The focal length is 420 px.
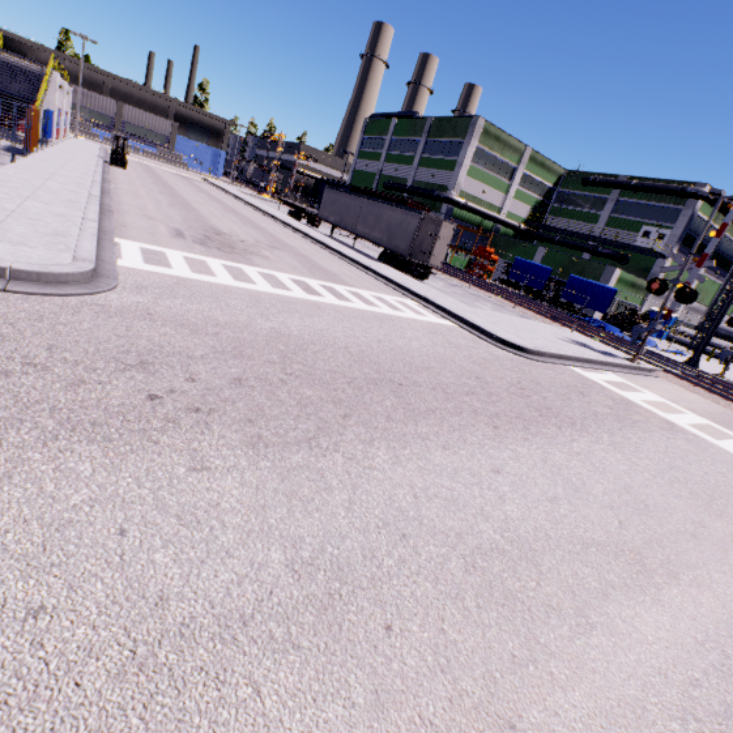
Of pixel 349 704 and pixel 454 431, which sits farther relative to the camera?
pixel 454 431

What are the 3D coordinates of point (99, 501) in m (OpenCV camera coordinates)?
(-2.07, 1.04, 3.36)

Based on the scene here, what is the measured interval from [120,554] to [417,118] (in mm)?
57643

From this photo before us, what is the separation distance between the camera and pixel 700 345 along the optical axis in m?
24.5

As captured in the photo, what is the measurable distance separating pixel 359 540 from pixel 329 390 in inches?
121

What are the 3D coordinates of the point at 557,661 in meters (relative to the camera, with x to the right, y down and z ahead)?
(1.47, 2.27, 3.23)

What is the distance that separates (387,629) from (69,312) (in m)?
6.17

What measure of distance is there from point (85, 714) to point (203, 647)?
1.96 feet

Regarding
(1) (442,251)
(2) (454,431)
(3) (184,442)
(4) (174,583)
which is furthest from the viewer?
(1) (442,251)

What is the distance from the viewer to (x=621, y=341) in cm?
2515

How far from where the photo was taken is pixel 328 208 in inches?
1359

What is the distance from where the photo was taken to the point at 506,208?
4860 centimetres

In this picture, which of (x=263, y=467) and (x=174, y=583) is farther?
(x=263, y=467)

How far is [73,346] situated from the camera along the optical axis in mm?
5426

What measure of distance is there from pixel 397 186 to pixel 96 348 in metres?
50.1

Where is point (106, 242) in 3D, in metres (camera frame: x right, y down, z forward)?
(-6.36, -3.06, 10.40)

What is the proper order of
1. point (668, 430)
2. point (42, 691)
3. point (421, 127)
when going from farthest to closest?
point (421, 127)
point (668, 430)
point (42, 691)

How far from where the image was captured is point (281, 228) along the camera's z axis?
93.7ft

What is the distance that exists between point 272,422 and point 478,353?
324 inches

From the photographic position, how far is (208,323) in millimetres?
7631

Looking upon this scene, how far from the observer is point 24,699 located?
2.15 metres

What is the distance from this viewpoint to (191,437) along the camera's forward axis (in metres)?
4.44

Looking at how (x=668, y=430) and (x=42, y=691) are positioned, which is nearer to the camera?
(x=42, y=691)
